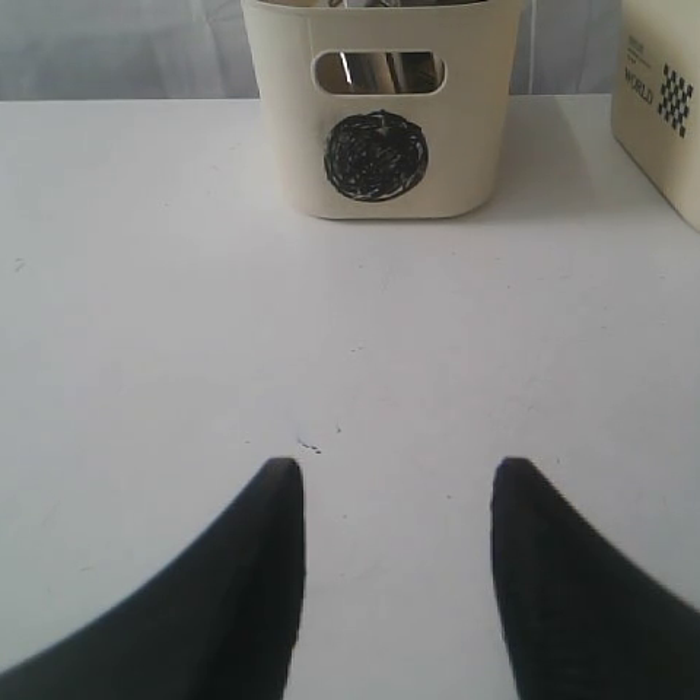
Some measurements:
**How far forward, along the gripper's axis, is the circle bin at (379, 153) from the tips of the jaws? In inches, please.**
roughly 14.4 inches

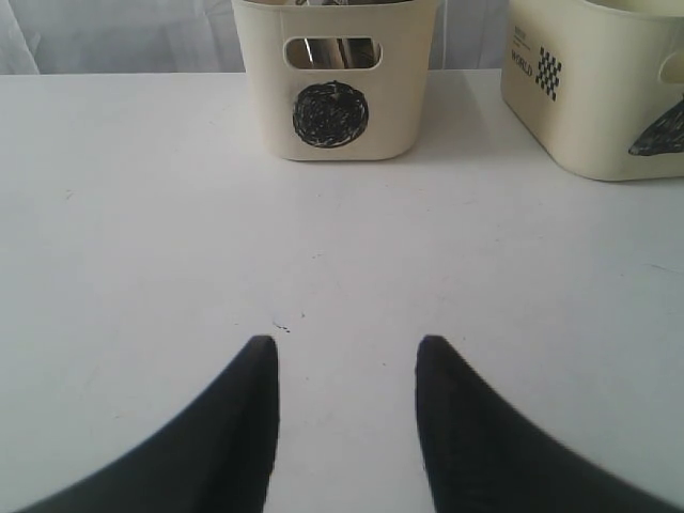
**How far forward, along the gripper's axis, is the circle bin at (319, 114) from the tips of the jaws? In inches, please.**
roughly 14.4 inches

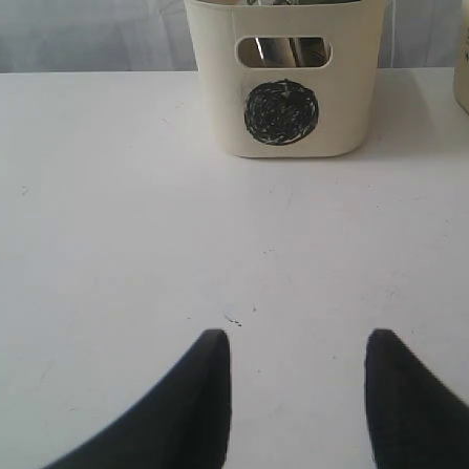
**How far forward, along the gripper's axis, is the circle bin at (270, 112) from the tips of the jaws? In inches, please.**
roughly 14.4 inches

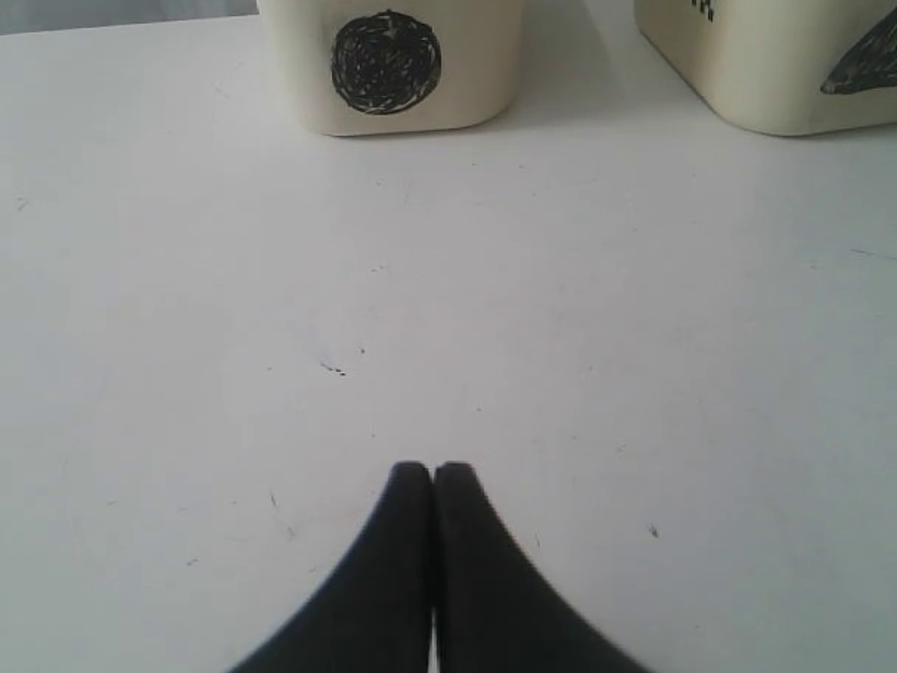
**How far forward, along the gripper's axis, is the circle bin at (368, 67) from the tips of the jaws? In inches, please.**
roughly 14.3 inches

